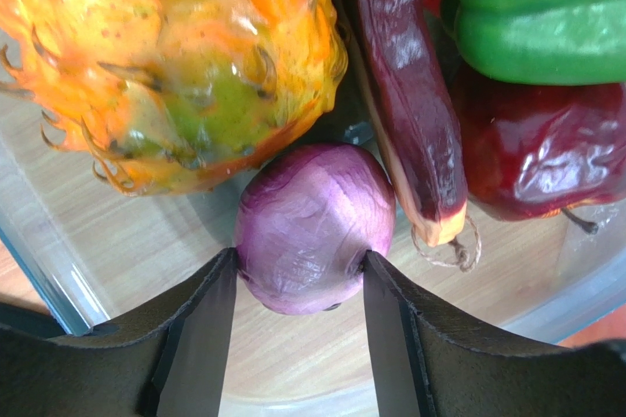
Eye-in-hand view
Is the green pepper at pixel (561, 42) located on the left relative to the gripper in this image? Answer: No.
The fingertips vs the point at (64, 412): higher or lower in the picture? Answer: Higher.
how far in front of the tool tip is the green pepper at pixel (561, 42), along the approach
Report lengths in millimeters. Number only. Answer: 17
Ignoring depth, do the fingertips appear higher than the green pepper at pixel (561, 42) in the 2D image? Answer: No.
